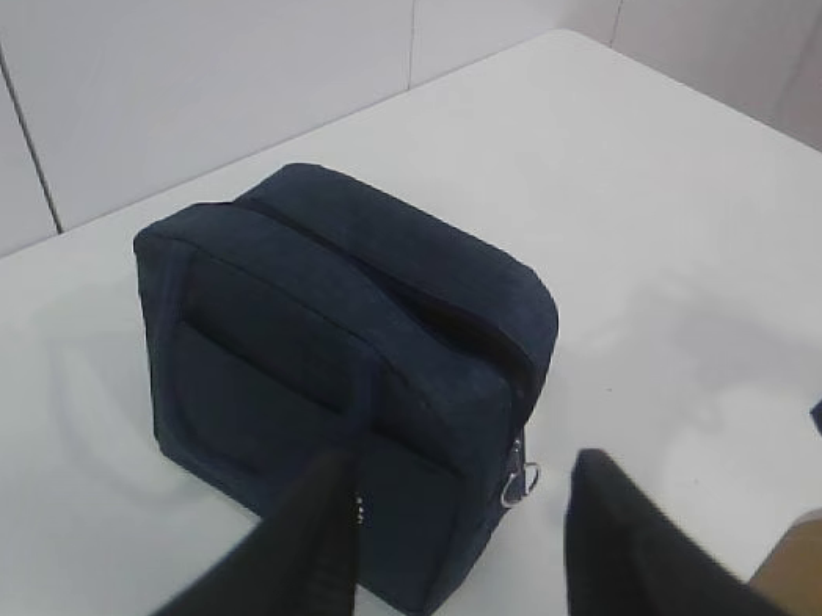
how much to nudge the hand left or right for the bag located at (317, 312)
In cm, please. Number only. Positive means right.

-6.7

Work out how far the bag is from the camera's viewpoint. In cm, please. Number only.

37.0

